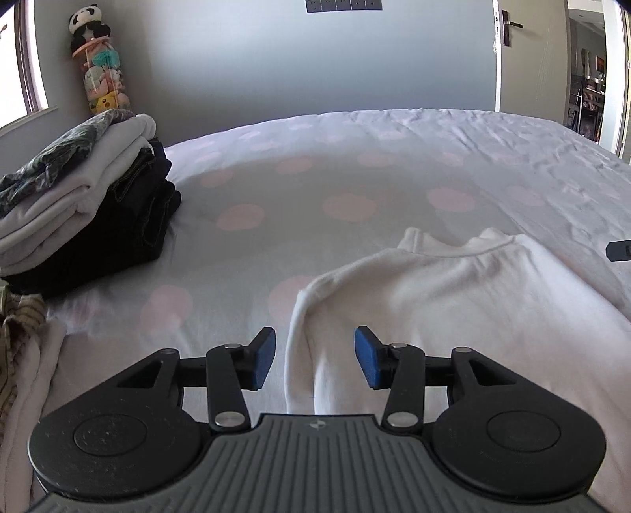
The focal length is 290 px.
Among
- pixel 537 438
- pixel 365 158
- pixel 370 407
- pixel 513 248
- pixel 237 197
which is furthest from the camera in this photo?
pixel 365 158

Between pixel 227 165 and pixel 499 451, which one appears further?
pixel 227 165

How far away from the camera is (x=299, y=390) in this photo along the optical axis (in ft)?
0.62

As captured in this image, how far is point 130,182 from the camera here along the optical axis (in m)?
0.33

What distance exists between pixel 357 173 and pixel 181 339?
1.242 ft

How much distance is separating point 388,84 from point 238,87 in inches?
35.41

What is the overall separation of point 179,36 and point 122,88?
470mm

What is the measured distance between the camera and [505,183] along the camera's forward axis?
42.6 cm

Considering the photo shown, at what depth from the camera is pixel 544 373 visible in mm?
175

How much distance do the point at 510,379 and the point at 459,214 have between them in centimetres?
33.3

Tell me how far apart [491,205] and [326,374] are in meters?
0.35

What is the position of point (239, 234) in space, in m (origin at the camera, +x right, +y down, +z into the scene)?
(-0.100, -0.039, 0.373)

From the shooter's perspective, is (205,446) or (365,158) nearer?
(205,446)

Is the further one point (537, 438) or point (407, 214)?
point (407, 214)

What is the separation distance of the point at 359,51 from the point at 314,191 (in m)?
1.49

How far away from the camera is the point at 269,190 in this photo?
46.3 cm

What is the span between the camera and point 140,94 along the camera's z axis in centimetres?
139.8

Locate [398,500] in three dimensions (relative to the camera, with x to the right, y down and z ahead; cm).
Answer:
(1.5, 4.2, 3.9)

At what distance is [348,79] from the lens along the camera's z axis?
1478 mm

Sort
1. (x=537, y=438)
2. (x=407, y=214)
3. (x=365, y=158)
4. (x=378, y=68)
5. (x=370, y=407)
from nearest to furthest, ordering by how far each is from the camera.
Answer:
(x=537, y=438) < (x=370, y=407) < (x=407, y=214) < (x=365, y=158) < (x=378, y=68)

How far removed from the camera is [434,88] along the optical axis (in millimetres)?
1495

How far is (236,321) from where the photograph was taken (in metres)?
0.26

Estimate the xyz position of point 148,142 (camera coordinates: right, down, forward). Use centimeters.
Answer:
(-32.6, -23.8, 46.5)
